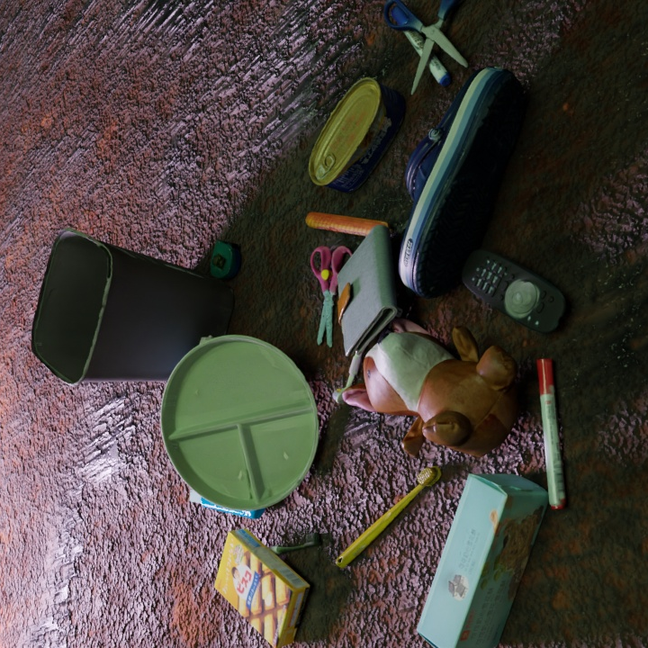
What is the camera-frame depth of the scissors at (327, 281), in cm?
105.4
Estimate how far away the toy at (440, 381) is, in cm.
86.0
